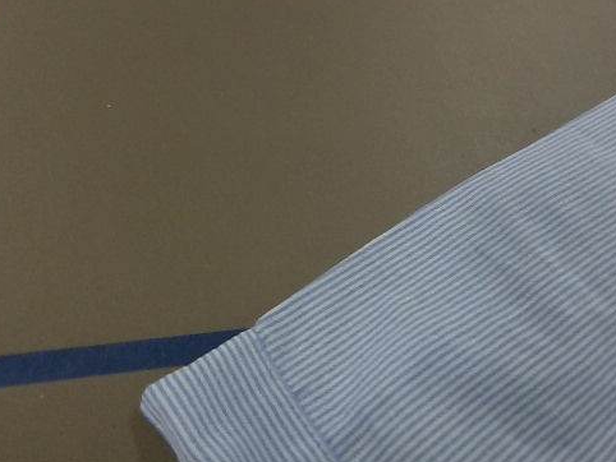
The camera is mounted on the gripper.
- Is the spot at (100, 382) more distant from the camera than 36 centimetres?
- No
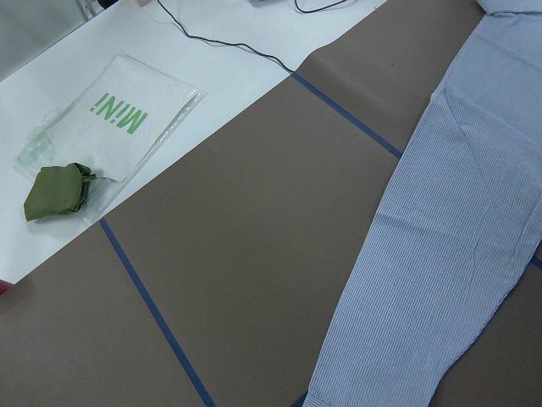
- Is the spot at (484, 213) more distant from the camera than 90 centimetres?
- No
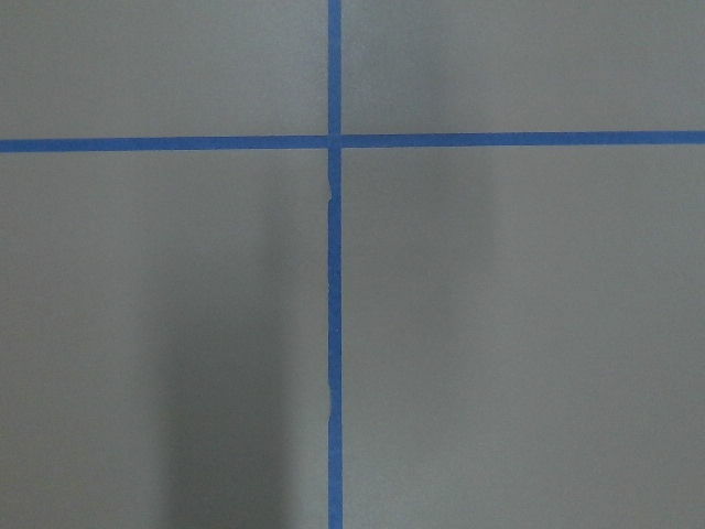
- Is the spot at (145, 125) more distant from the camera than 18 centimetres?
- Yes
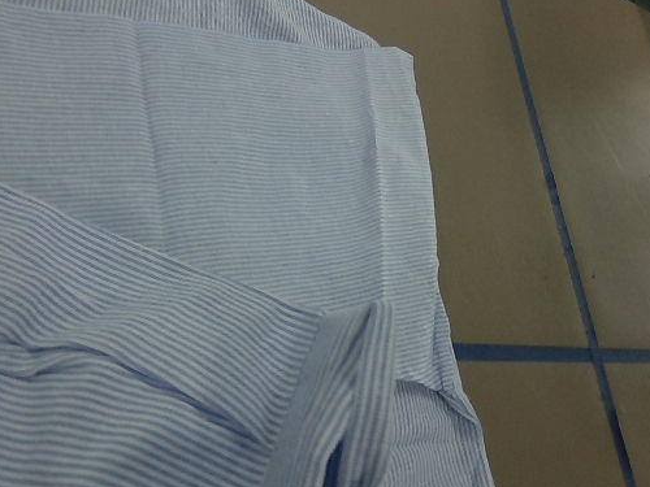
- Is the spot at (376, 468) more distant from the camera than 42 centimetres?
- No
